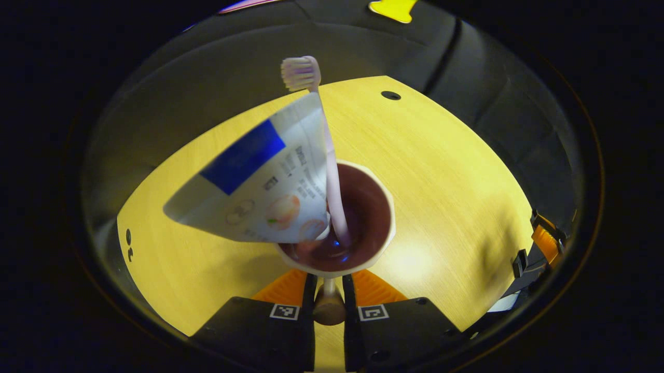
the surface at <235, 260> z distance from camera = 0.185 m
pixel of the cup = <363, 207>
